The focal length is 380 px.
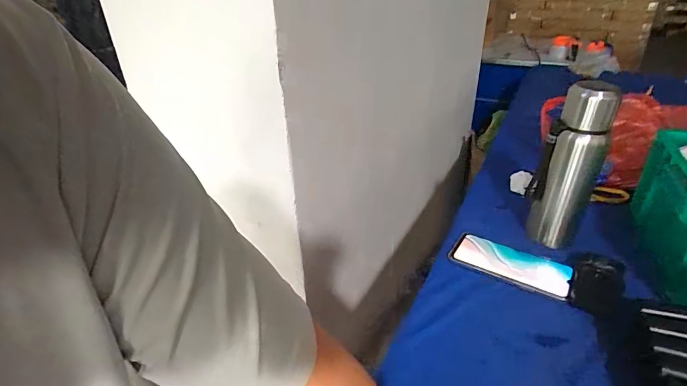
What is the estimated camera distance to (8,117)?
13.4cm

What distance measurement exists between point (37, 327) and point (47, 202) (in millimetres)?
54

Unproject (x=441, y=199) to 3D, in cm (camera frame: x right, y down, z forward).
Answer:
(37.8, 2.3, 147.0)

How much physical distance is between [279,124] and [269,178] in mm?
108

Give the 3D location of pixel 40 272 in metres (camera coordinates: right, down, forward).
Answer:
(-0.119, 0.032, 0.151)

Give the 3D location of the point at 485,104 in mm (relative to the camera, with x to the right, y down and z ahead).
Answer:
(662, -415, 1790)

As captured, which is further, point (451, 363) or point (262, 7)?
point (262, 7)

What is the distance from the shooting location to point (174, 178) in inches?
7.75

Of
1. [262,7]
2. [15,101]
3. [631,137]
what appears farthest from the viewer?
[631,137]

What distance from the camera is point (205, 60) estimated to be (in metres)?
0.569

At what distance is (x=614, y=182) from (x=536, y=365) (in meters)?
0.462

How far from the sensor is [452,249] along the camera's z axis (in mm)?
580

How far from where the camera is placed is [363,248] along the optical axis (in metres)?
0.980

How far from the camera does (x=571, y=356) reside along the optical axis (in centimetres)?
42.9

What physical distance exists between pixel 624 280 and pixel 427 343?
11.00 inches

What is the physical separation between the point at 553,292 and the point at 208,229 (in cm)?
47.5

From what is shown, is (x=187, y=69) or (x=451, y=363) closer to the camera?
(x=451, y=363)

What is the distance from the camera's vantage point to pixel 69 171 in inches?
5.73

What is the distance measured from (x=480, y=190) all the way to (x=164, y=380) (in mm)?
688

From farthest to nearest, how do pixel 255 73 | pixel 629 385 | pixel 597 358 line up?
pixel 255 73
pixel 597 358
pixel 629 385

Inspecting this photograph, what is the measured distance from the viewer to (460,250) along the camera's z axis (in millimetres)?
576

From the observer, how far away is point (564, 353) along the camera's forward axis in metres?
0.433

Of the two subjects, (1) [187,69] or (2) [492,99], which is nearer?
(1) [187,69]
